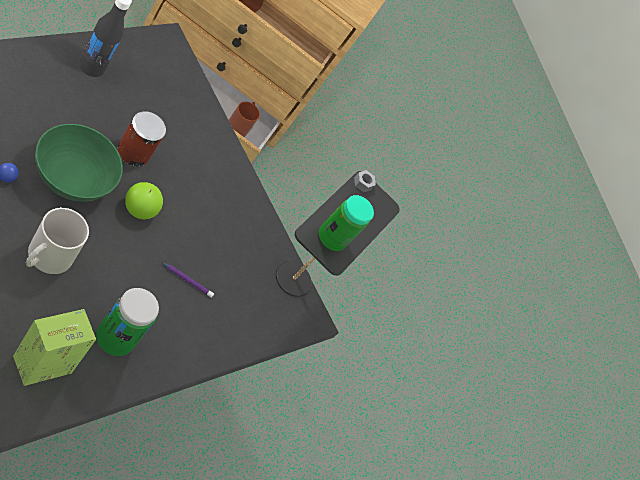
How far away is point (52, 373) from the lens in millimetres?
1919

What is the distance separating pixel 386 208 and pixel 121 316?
0.609 m

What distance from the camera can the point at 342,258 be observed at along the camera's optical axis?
2071mm

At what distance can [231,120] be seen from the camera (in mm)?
3228

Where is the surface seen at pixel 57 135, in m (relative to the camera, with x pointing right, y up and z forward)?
(-0.546, 0.217, 2.174)

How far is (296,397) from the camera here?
9.550ft

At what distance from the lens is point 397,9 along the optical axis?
399.5 centimetres

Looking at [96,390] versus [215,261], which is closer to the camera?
[96,390]

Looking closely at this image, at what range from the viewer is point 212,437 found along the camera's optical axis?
272.8 centimetres

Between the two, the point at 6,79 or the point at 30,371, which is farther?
the point at 6,79

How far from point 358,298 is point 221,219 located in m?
0.965

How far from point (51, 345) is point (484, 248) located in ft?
6.694

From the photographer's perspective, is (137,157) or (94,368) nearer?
(94,368)

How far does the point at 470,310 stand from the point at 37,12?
1640 millimetres

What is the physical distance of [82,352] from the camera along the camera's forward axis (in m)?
1.886

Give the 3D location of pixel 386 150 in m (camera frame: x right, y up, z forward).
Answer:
(0.228, 0.306, 3.578)

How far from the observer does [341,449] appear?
2.896m
